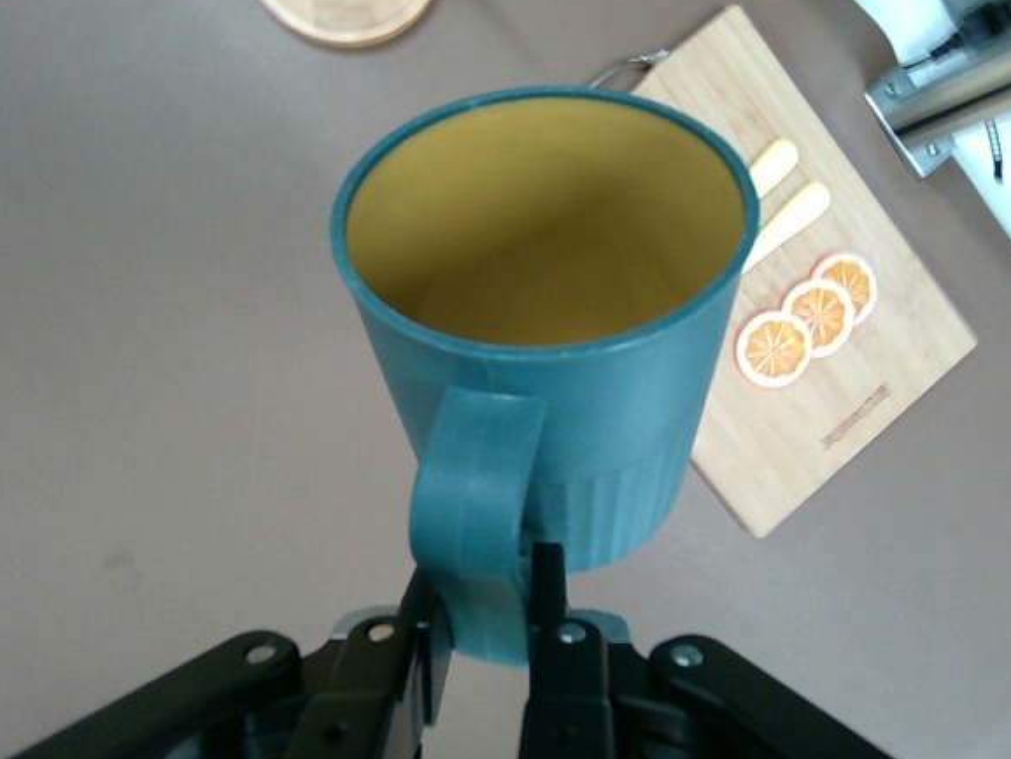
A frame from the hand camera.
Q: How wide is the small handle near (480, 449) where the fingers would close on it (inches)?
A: Around 0.8 in.
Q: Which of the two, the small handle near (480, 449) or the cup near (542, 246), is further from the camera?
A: The cup.
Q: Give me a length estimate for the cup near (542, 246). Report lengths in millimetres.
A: Around 121 mm.
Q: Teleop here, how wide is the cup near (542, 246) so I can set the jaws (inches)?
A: Around 2.9 in.
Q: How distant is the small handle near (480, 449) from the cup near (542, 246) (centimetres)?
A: Around 9.0 cm.
